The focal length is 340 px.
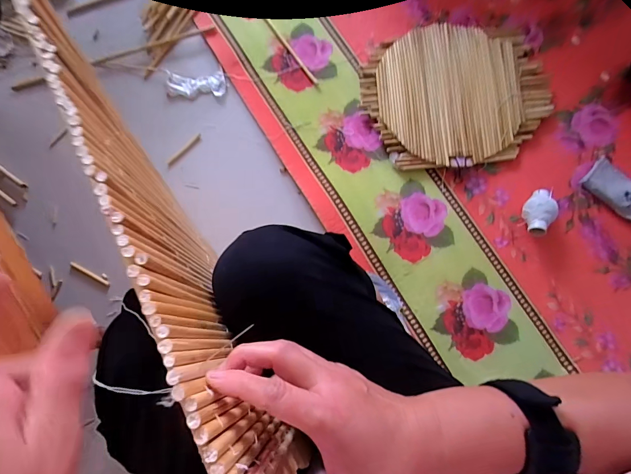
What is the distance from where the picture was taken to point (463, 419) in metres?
0.23

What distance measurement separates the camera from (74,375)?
157 millimetres

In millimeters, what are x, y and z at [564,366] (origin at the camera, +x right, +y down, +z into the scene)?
(493, 255, 676)

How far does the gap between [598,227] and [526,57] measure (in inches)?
15.98

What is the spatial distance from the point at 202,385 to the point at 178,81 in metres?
0.78

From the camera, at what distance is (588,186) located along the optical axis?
2.312 feet

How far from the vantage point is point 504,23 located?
79.9 cm

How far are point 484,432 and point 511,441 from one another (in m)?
0.02

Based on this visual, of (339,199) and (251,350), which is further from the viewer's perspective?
(339,199)

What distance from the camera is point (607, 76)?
0.77 metres

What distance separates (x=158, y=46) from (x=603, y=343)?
1.15m

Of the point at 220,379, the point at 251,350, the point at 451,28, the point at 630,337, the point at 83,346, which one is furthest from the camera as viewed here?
the point at 451,28

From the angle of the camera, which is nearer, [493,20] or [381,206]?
[381,206]

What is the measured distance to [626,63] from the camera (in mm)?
739

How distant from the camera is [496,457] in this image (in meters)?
0.23

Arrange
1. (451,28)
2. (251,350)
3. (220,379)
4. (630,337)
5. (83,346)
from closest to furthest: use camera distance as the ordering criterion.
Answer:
(83,346) < (220,379) < (251,350) < (630,337) < (451,28)

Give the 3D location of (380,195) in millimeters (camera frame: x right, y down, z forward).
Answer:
(139, -88, 728)

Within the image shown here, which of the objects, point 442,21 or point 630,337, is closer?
point 630,337

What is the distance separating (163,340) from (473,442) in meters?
0.21

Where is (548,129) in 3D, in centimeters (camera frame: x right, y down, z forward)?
(51.1, -23.6, 74.8)

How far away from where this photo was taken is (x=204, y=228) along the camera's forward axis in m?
0.75

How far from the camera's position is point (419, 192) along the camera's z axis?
73.4 centimetres

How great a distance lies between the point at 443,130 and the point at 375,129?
14.5 cm
